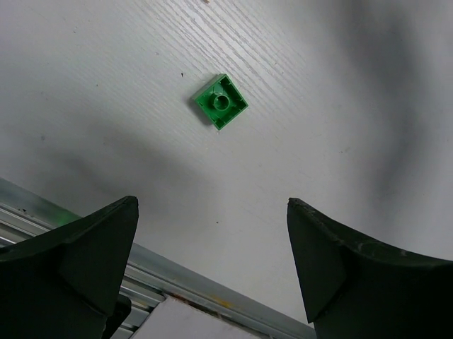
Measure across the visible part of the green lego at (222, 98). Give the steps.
True size ≈ 3.1 cm
Opposite edges: (205, 113), (235, 88)
Size in pixels = √((235 − 205)² + (113 − 88)²) = 39 px
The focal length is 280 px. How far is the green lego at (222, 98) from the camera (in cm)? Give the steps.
Distance = focal length × true size ÷ size in pixels = 280 × 3.1 ÷ 39 = 22.3 cm
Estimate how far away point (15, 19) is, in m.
0.186
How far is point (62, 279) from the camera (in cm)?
8.1
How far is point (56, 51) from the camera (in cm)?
19.8
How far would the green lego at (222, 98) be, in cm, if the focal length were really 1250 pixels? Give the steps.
Distance = focal length × true size ÷ size in pixels = 1250 × 3.1 ÷ 39 = 99.4 cm
